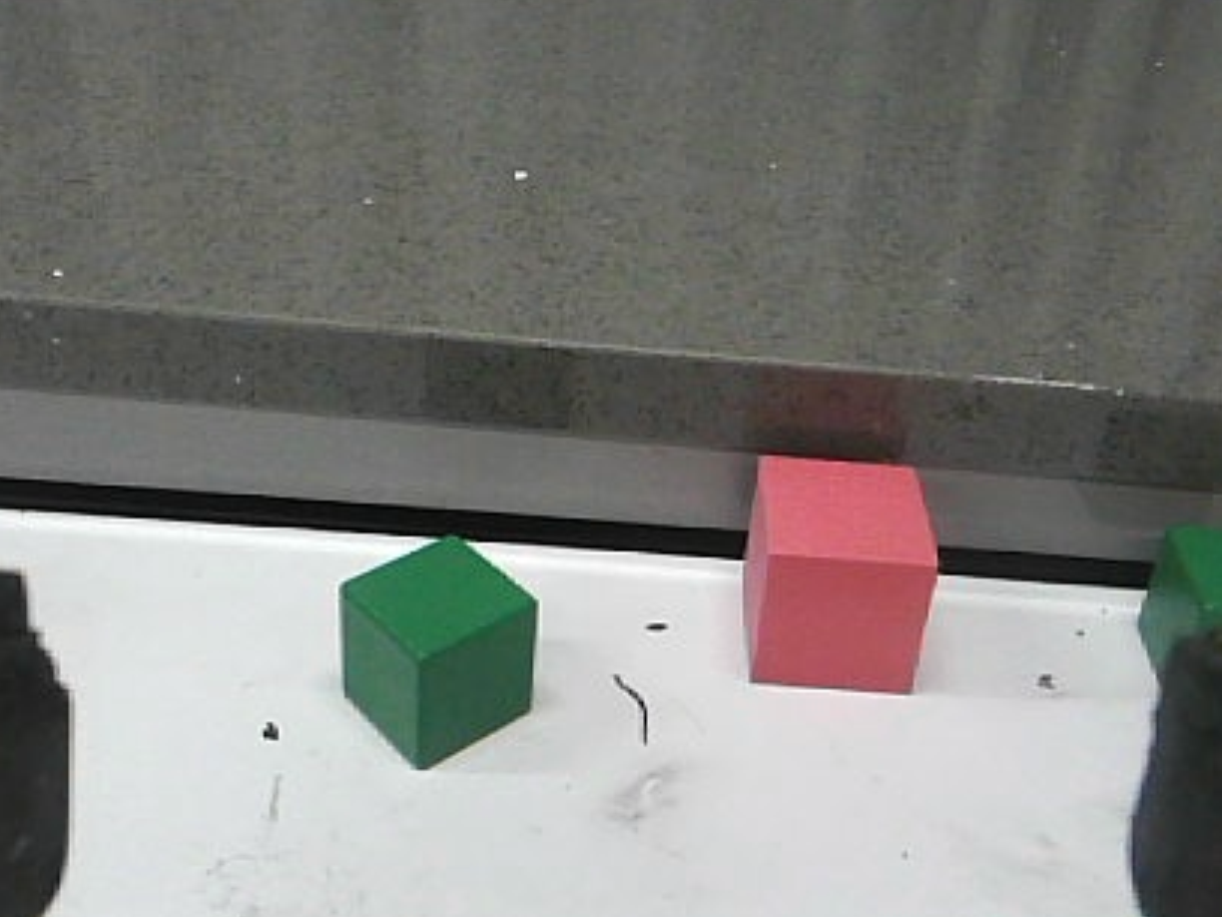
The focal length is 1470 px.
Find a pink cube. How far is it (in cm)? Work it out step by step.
Location: (840, 555)
Opposite edges: (831, 685), (850, 464)
Size in the image = sqrt((850 - 831)**2 + (685 - 464)**2) = 222 px
Physical size ~ 8.0 cm
Distance from the camera = focal length * physical size / size in the image = 1470 * 8.0 / 222 = 53.0 cm
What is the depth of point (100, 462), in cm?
58.0
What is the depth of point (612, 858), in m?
0.458
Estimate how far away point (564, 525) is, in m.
0.592
